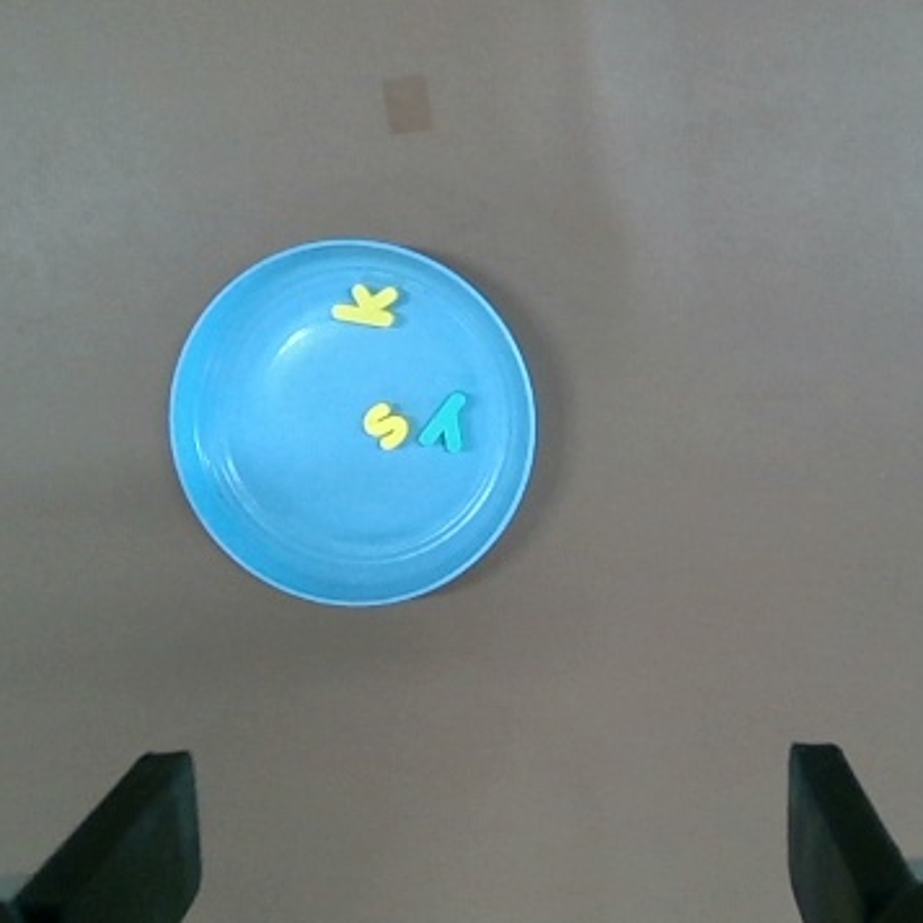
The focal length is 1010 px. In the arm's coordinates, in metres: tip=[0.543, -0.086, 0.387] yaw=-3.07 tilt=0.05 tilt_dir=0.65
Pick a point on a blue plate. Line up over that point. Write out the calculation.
Blue plate: at (350, 520)
Where the gripper would land: (573, 418)
Offset right in the picture ≈ -0.125 m
Offset up in the picture ≈ -0.055 m
Picture right, in the arm's axes = (cos(yaw), sin(yaw)) = (cos(-3.07), sin(-3.07)) = (-0.997, -0.072)
Picture up, in the arm's axes = (-sin(yaw), cos(yaw)) = (0.072, -0.997)
Move = offset right × picture right + offset up × picture up = -0.125 × (-0.997, -0.072) + (-0.055) × (0.072, -0.997) = (0.121, 0.064) m
New position = tip + move = (0.543, -0.086) + (0.121, 0.064) = (0.664, -0.022) m
Length of the move = √(0.121² + 0.064²) = 0.137 m
Lined up before moving (within 0.02 m)? 0.137 ≥ 0.02, so no
